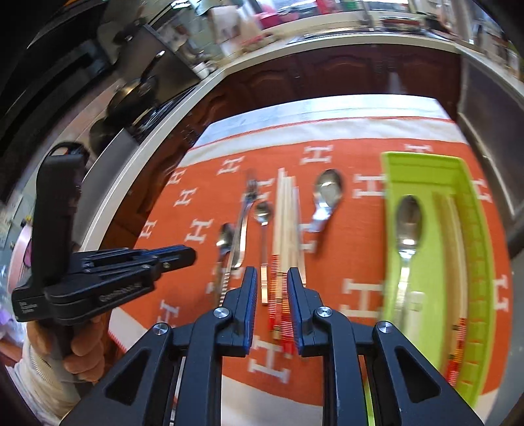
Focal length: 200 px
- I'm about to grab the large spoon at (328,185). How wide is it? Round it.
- About 3 centimetres across.
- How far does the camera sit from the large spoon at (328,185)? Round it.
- About 26 centimetres.
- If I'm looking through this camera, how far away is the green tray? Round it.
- Estimated at 20 centimetres.
